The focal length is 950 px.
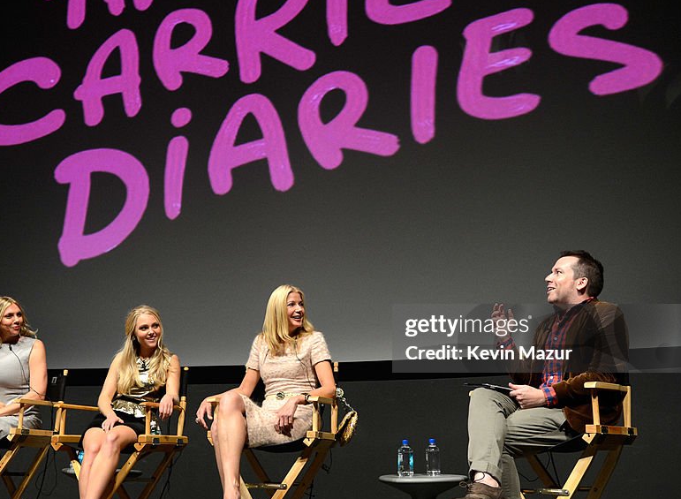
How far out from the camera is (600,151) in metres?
4.17

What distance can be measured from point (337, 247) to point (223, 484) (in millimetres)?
1407

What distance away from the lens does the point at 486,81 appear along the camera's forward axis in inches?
175

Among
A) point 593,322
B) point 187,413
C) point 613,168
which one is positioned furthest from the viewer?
point 187,413

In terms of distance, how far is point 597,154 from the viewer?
417cm

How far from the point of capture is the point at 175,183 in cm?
505

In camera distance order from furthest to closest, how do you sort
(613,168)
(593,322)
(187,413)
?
(187,413) > (613,168) > (593,322)

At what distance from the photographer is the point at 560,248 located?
4162mm

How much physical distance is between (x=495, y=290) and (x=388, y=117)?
1.01 meters

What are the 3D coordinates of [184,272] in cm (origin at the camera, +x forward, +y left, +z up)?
(494, 82, -12)

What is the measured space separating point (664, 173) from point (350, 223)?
4.76 ft

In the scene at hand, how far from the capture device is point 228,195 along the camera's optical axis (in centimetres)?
492

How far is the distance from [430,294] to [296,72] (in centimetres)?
138

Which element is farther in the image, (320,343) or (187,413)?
(187,413)

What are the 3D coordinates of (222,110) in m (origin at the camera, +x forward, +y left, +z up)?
(5.03, 0.63, 0.74)

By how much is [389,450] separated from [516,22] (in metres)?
2.07

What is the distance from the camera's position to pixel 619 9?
424 cm

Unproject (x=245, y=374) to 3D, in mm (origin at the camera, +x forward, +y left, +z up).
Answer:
(4442, 447, -583)

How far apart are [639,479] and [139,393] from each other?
217 centimetres

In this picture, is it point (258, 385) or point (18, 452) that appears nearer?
point (258, 385)

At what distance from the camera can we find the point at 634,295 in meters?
3.99

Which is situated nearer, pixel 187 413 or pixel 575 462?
pixel 575 462

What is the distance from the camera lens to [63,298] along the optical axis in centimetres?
517
